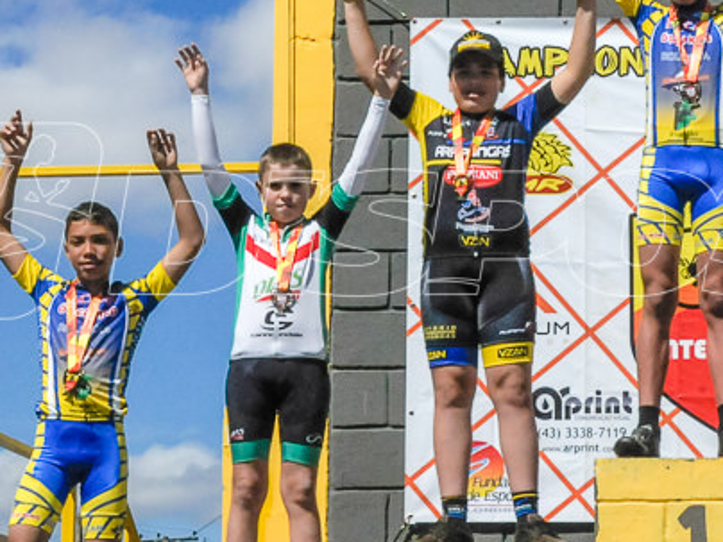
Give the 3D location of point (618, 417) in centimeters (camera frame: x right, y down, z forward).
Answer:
(128, 73, 962)

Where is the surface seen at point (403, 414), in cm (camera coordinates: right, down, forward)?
(21, 71, 974)

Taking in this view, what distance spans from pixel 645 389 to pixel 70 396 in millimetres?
2142

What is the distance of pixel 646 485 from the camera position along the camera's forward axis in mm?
6850

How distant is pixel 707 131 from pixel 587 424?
8.80 feet

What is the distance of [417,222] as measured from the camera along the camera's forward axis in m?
9.94

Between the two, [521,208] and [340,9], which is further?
[340,9]

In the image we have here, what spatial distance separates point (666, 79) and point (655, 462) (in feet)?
5.00

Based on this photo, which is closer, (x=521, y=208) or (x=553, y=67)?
(x=521, y=208)

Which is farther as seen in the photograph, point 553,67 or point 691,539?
point 553,67

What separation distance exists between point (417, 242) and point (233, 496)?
9.46ft

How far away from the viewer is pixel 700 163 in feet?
23.8

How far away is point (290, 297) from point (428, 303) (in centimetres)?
53

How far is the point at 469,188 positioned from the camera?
7368 mm

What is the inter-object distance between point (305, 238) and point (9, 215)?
1.12m

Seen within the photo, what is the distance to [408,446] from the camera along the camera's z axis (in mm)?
9693

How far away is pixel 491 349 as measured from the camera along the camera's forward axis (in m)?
7.17

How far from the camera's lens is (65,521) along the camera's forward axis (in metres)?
9.94

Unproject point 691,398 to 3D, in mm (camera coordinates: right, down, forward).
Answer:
(1648, 640, 9619)

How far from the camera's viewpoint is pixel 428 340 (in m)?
7.30

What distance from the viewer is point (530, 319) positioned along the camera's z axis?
723cm
